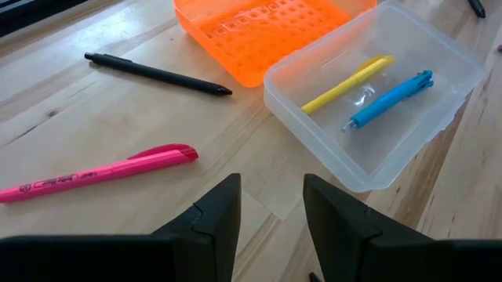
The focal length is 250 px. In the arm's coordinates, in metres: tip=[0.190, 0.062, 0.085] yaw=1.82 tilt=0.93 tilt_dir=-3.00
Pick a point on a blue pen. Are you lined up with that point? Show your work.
Blue pen: at (420, 82)
Going straight down, the gripper lands at: (249, 236)
Error right in the picture ~ 0.181 m
Error up in the picture ~ 0.160 m
Picture right, in the arm's axes = (cos(yaw), sin(yaw)) = (cos(1.82), sin(1.82)) = (-0.247, 0.969)
Picture up, in the arm's axes = (-sin(yaw), cos(yaw)) = (-0.969, -0.247)
Move = error right * picture right + error up * picture up = 0.181 * (-0.247, 0.969) + 0.160 * (-0.969, -0.247) = (-0.200, 0.136) m
Goal = tip + move = (0.190, 0.062) + (-0.200, 0.136) = (-0.010, 0.198) m
Length of the move = sqrt((-0.200)**2 + 0.136**2) = 0.242 m
Lined up (within 0.02 m)? 0.242 >= 0.02, so no
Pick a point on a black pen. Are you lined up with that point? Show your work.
Black pen: at (105, 59)
Going straight down, the gripper lands at: (249, 236)
Error right in the picture ~ -0.142 m
Error up in the picture ~ 0.153 m
Picture right, in the arm's axes = (cos(yaw), sin(yaw)) = (cos(1.82), sin(1.82)) = (-0.247, 0.969)
Picture up, in the arm's axes = (-sin(yaw), cos(yaw)) = (-0.969, -0.247)
Move = error right * picture right + error up * picture up = -0.142 * (-0.247, 0.969) + 0.153 * (-0.969, -0.247) = (-0.113, -0.175) m
Goal = tip + move = (0.190, 0.062) + (-0.113, -0.175) = (0.077, -0.113) m
Length of the move = sqrt((-0.113)**2 + (-0.175)**2) = 0.208 m
Lined up (within 0.02 m)? 0.208 >= 0.02, so no
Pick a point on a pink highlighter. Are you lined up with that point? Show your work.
Pink highlighter: at (169, 155)
Going straight down, the gripper lands at: (249, 236)
Error right in the picture ~ -0.065 m
Error up in the picture ~ 0.056 m
Picture right, in the arm's axes = (cos(yaw), sin(yaw)) = (cos(1.82), sin(1.82)) = (-0.247, 0.969)
Picture up, in the arm's axes = (-sin(yaw), cos(yaw)) = (-0.969, -0.247)
Move = error right * picture right + error up * picture up = -0.065 * (-0.247, 0.969) + 0.056 * (-0.969, -0.247) = (-0.038, -0.077) m
Goal = tip + move = (0.190, 0.062) + (-0.038, -0.077) = (0.152, -0.015) m
Length of the move = sqrt((-0.038)**2 + (-0.077)**2) = 0.086 m
Lined up (within 0.02 m)? 0.086 >= 0.02, so no
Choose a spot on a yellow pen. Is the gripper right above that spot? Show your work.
Yellow pen: at (380, 62)
Going straight down, the gripper lands at: (249, 236)
Error right in the picture ~ 0.141 m
Error up in the picture ~ 0.186 m
Picture right, in the arm's axes = (cos(yaw), sin(yaw)) = (cos(1.82), sin(1.82)) = (-0.247, 0.969)
Picture up, in the arm's axes = (-sin(yaw), cos(yaw)) = (-0.969, -0.247)
Move = error right * picture right + error up * picture up = 0.141 * (-0.247, 0.969) + 0.186 * (-0.969, -0.247) = (-0.215, 0.091) m
Goal = tip + move = (0.190, 0.062) + (-0.215, 0.091) = (-0.025, 0.153) m
Length of the move = sqrt((-0.215)**2 + 0.091**2) = 0.233 m
Lined up (within 0.02 m)? 0.233 >= 0.02, so no
